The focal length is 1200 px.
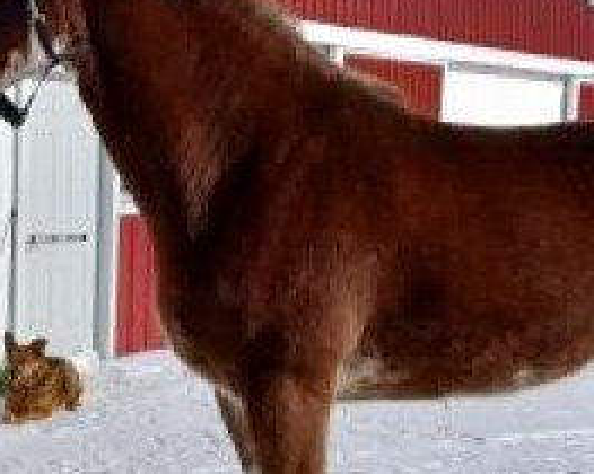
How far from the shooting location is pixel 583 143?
3.59m

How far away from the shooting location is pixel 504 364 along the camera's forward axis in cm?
341

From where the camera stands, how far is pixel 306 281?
3.18 meters

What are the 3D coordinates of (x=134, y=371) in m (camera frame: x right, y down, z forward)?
(-1.24, 1.03, 9.27)

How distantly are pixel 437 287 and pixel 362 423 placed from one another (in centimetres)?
438

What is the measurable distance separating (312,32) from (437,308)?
818 centimetres

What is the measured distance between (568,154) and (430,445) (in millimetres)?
3652

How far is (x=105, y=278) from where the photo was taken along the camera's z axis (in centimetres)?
988

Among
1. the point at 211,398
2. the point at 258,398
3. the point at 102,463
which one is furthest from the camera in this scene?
the point at 211,398

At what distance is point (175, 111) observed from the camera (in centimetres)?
337

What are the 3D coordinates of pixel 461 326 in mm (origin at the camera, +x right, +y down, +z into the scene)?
(459, 247, 3325)

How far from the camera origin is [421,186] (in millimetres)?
3345

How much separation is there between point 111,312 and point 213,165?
6715 millimetres

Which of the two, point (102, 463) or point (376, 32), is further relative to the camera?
point (376, 32)

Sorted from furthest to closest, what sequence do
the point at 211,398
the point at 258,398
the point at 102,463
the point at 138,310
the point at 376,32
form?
the point at 376,32, the point at 138,310, the point at 211,398, the point at 102,463, the point at 258,398

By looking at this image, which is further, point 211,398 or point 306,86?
point 211,398

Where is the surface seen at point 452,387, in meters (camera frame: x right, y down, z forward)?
(0.45, 0.43, 3.43)

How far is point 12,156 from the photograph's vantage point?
9.03m

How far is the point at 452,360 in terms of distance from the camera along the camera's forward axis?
3357 millimetres

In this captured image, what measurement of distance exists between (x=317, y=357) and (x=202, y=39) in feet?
3.08

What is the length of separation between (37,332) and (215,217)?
20.5 feet

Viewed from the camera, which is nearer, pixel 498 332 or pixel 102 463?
pixel 498 332

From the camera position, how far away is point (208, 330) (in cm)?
325
